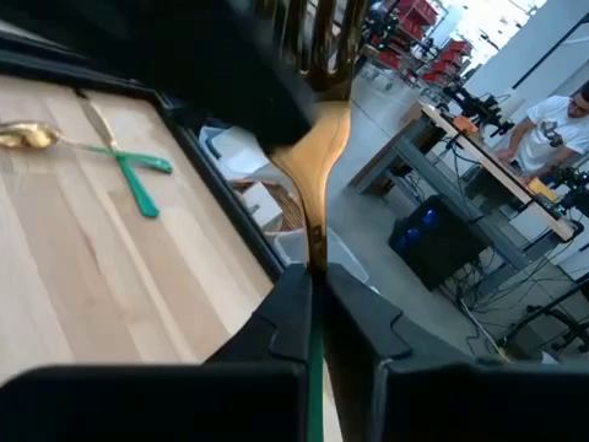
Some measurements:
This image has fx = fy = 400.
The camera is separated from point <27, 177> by 0.37 meters.
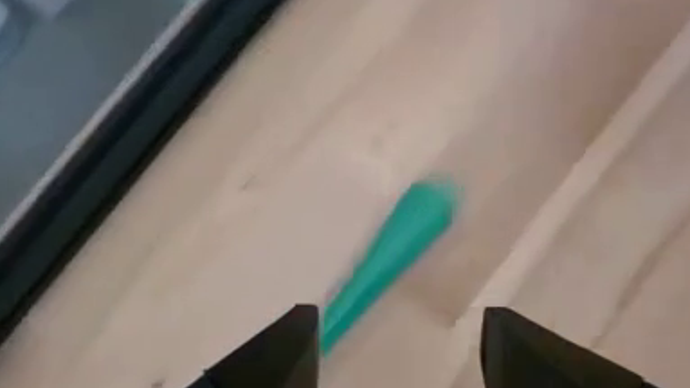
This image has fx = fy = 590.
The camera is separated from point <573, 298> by 0.23 meters.
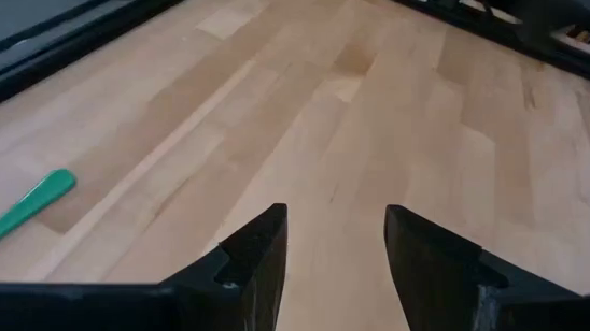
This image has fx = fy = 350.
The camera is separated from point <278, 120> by 0.39 meters.
